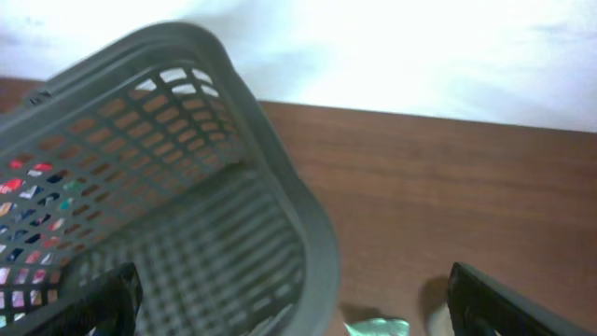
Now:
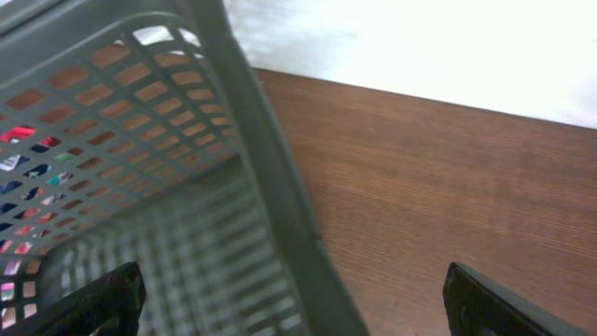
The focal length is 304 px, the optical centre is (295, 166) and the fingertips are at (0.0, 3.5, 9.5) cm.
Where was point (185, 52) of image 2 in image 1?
[194, 85]
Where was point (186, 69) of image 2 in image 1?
[192, 97]
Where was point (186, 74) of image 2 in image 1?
[192, 101]
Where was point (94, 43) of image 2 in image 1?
[132, 84]
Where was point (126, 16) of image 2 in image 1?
[156, 64]
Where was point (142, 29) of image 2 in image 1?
[166, 70]
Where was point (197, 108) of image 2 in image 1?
[198, 128]
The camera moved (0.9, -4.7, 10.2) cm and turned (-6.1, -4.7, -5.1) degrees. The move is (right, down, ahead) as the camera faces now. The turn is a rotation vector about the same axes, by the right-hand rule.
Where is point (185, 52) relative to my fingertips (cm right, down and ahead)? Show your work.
Same point in image 1: (194, 85)
Lens distortion: small
With the camera's turn undone = (194, 85) rotated by (6.1, 4.7, 5.1) degrees = (227, 44)
Disparity in x = 227 - 185 = 42 px
Pixels from centre = 227 - 295 = -68 px
Depth = (focal length * move right - pixels from centre * move ahead) / disparity = (304 * 0.9 - (-68) * 10.2) / 42 = (273.6 - (-693.6)) / 42 = 967.2 / 42 = 23.0 cm
Right of the camera = (x - centre x) * depth / focal length = (185 - 295) * 23.0 / 304 = -8.3 cm
Down from the camera = (y - centre y) * depth / focal length = (52 - 166) * 23.0 / 304 = -8.6 cm
Offset = (right, down, depth) - fingertips = (-8.3, -8.6, 23.0) - (0.0, 3.5, 9.5) = (-8.3, -12.1, 13.5) cm
Is that point where the fingertips would close? no
